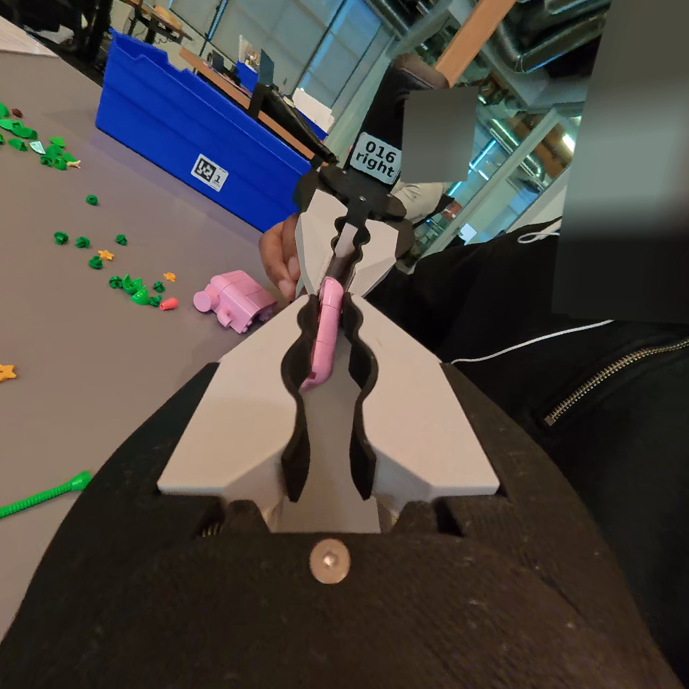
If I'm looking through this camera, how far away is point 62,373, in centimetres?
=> about 16.7 cm
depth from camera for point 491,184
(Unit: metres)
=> about 3.654 m
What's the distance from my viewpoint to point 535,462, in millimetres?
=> about 71 mm
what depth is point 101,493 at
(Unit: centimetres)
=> about 6.3 cm
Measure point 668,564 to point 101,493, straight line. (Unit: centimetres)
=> about 24.6 cm
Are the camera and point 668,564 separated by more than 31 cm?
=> no
